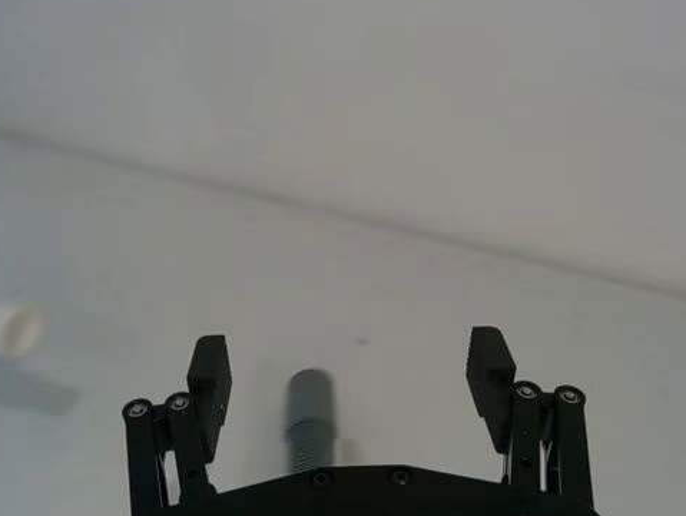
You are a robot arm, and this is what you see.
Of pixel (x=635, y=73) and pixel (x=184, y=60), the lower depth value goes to pixel (x=635, y=73).
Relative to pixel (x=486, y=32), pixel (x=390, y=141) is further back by 7 centimetres.
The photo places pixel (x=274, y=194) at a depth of 52 centimetres.
